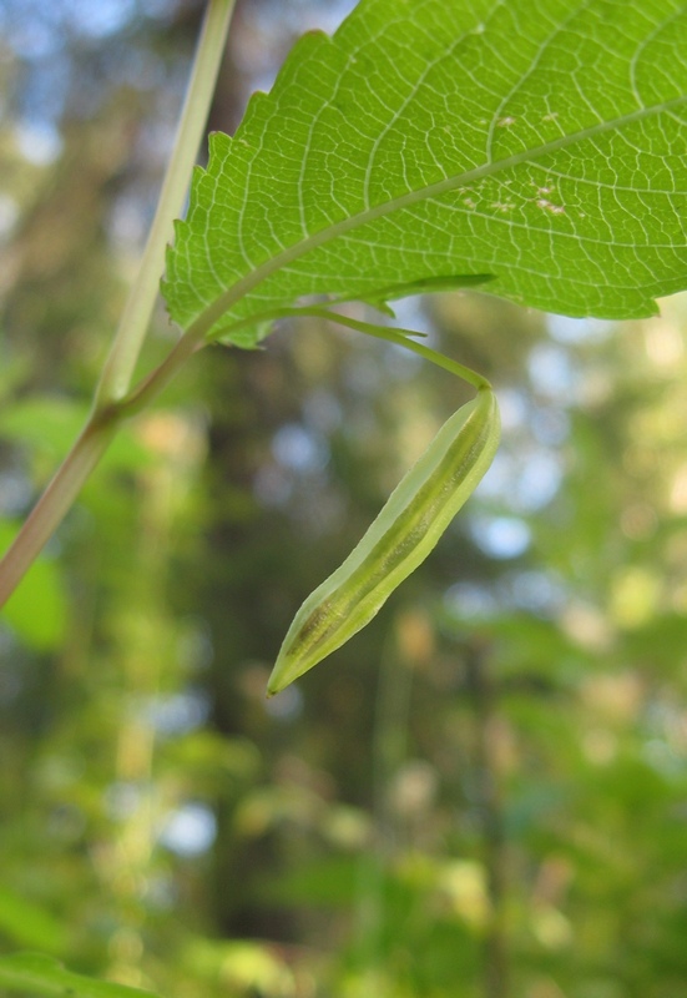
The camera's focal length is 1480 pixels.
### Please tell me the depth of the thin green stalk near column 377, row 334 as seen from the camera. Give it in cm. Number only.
8.4

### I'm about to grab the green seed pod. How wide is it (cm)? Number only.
0.3

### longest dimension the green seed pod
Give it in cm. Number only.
2.1

